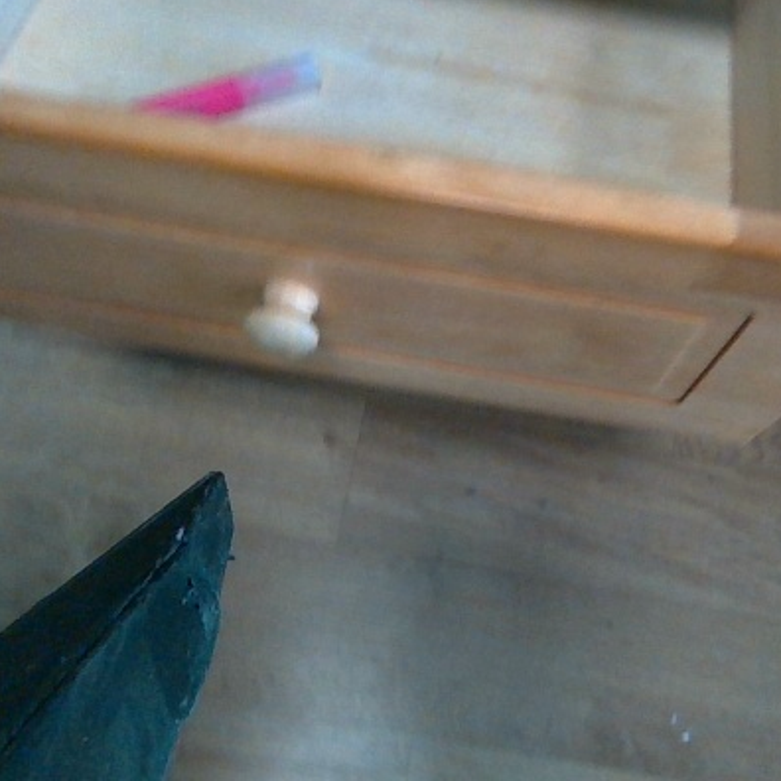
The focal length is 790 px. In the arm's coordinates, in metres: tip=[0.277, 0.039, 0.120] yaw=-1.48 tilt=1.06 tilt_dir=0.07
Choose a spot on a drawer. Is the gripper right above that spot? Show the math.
Drawer: pixel (432, 281)
Spot straight below the gripper: (441, 722)
Error right in the image: about -0.015 m
Error up in the image: about 0.102 m
Image right, in the arm's axes = (cos(yaw), sin(yaw)) = (cos(-1.48), sin(-1.48)) = (0.091, -0.996)
Image up, in the arm's axes = (-sin(yaw), cos(yaw)) = (0.996, 0.091)
Move = error right * image right + error up * image up = -0.015 * (0.091, -0.996) + 0.102 * (0.996, 0.091) = (0.100, 0.024) m
Goal = tip + move = (0.277, 0.039) + (0.100, 0.024) = (0.377, 0.063) m
Distance to move = sqrt(0.100^2 + 0.024^2) = 0.103 m
Lined up (within 0.02 m)? 0.103 >= 0.02, so no
